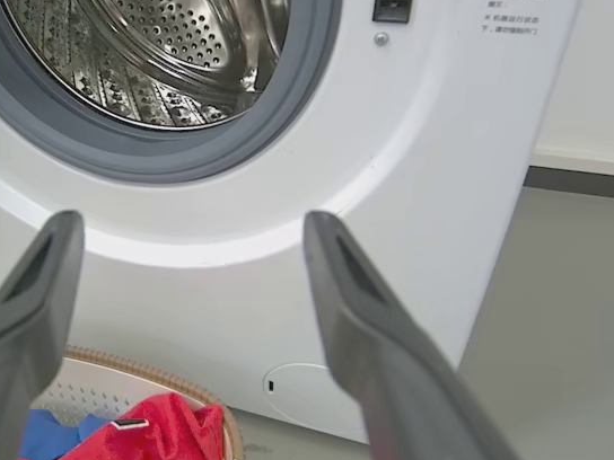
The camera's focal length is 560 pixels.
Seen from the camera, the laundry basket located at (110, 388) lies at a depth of 53.7 cm.
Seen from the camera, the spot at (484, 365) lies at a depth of 75.6 cm.
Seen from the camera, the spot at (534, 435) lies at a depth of 68.6 cm.
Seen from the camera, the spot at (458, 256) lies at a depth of 44.4 cm.
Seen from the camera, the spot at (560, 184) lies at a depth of 104.9 cm.
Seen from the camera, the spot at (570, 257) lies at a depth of 92.9 cm.
